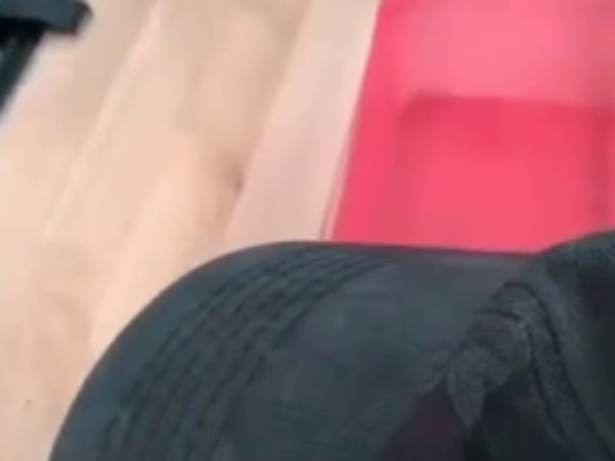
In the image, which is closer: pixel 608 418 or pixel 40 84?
pixel 608 418

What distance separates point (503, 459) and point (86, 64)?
0.455 metres

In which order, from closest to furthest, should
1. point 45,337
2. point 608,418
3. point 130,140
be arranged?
1. point 608,418
2. point 45,337
3. point 130,140

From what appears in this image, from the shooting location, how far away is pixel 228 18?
1.651ft

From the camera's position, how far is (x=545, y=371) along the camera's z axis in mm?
111

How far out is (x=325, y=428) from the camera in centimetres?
12.5

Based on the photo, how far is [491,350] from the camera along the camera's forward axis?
11.4 centimetres

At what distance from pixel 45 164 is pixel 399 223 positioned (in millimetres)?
196

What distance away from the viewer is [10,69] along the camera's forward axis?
49.7cm

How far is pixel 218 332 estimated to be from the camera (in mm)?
145

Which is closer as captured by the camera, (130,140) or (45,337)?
(45,337)

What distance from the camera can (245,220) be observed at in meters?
0.410

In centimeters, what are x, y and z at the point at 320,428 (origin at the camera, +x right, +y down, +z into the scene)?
(0.2, 3.2, 12.6)

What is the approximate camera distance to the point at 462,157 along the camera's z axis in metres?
0.418

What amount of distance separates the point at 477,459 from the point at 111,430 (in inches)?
3.14

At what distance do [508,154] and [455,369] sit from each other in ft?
1.039

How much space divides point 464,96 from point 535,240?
0.336ft

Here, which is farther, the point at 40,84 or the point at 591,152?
the point at 40,84

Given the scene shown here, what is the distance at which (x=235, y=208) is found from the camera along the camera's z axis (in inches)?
16.33

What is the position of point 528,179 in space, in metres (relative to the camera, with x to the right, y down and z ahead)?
(0.115, -0.026, 0.405)

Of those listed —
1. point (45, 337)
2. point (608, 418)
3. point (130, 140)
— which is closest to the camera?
point (608, 418)

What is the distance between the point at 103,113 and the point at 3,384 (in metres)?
0.168

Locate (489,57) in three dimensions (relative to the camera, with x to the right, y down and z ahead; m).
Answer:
(0.098, -0.092, 0.426)
